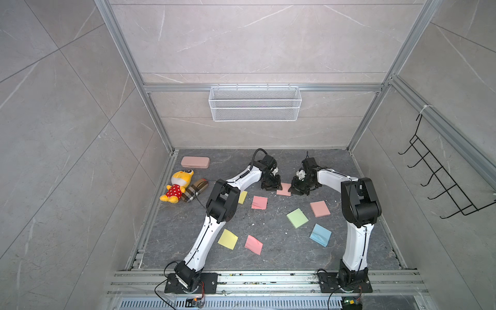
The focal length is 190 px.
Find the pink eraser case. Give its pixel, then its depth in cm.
(202, 162), 112.6 cm
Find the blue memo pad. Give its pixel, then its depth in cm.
(322, 235), 86.7 cm
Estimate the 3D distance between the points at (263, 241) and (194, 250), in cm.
32.8
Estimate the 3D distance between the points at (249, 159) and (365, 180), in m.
0.71
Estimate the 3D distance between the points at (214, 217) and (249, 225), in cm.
30.3
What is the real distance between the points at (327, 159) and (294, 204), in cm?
41.1
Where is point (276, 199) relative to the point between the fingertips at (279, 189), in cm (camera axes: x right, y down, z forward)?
-2.2, 5.0, -1.9
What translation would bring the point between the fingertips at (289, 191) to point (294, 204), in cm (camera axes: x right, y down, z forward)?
2.0, 6.2, -4.2
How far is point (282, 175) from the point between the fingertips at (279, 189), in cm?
10.6
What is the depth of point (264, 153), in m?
0.97
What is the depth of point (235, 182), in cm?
67.4
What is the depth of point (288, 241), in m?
0.86
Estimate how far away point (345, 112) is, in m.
1.07
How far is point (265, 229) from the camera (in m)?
0.90
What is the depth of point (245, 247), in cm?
82.1
